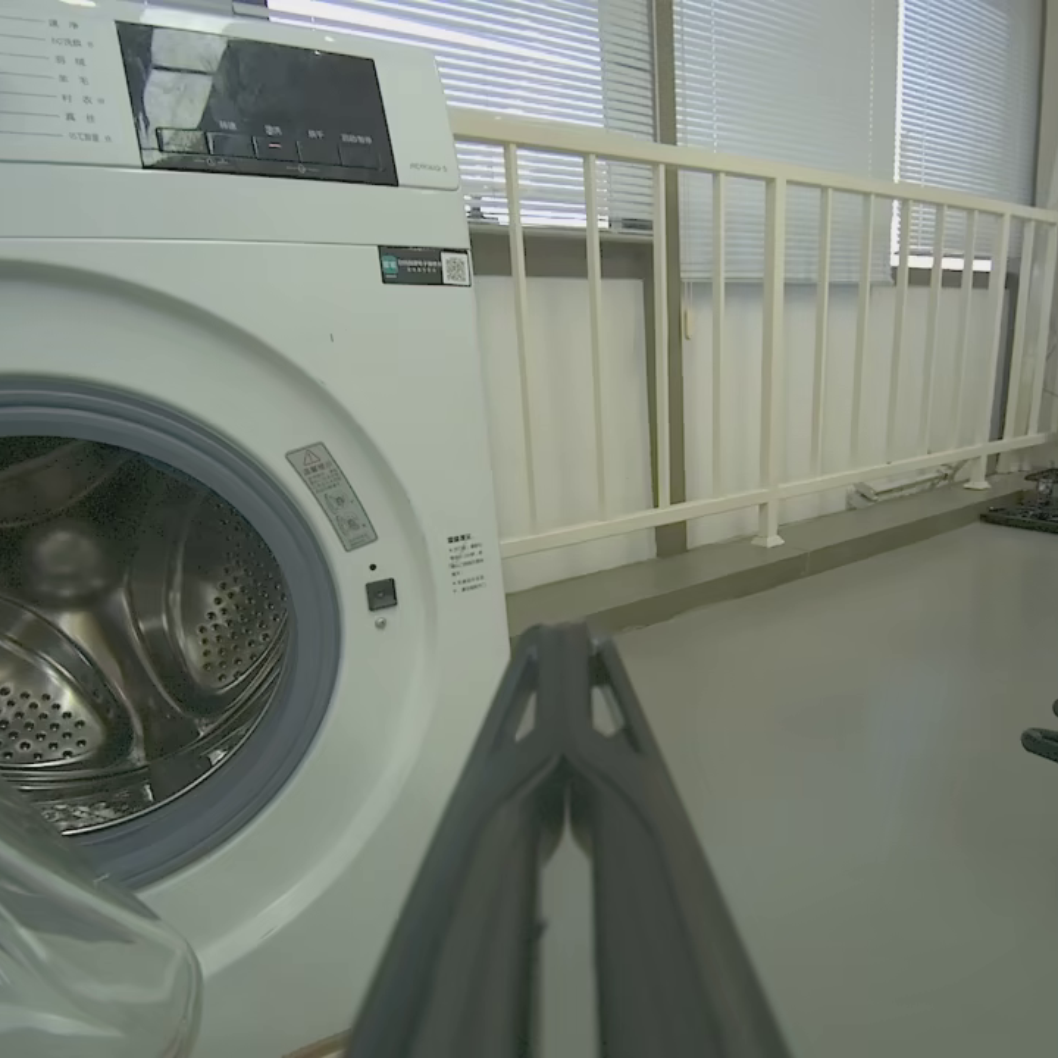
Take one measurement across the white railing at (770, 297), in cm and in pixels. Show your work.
True span ≈ 88.2 cm
Edge pixels: (764, 160), (781, 524)
Span in the image = √((781 - 764)² + (524 - 160)²) = 364 px
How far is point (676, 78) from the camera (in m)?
1.560
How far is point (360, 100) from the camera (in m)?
0.464
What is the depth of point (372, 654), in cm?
52.5
